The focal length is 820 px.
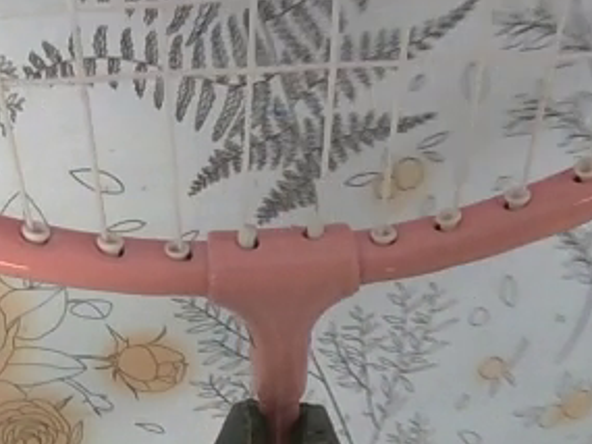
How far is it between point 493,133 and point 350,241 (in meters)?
0.10

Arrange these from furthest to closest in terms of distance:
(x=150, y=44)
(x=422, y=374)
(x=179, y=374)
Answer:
(x=422, y=374)
(x=179, y=374)
(x=150, y=44)

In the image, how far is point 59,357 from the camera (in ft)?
0.67

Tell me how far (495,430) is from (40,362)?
14.9 centimetres

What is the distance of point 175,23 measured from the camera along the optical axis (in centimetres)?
17.2

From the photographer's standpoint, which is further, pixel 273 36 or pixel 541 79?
pixel 541 79

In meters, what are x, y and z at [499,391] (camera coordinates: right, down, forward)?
(0.065, 0.054, 0.256)

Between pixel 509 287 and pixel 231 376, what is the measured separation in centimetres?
8.4

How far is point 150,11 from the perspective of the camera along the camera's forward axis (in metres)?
0.17

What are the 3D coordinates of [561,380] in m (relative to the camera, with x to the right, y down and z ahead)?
(0.087, 0.052, 0.262)

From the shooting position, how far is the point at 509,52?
197 millimetres

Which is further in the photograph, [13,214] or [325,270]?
[13,214]

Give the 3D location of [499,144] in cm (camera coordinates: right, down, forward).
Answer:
(5.1, -1.9, 20.9)

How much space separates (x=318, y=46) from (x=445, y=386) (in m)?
0.12

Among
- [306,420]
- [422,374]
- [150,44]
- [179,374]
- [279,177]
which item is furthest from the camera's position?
[422,374]

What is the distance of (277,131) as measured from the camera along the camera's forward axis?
190 mm

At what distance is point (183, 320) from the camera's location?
0.685 ft

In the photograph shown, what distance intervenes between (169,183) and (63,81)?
0.108ft

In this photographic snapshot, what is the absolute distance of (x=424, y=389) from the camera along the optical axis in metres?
0.25

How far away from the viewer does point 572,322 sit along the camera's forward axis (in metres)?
0.25

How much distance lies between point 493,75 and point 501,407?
0.12m

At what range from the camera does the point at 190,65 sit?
17.7 cm
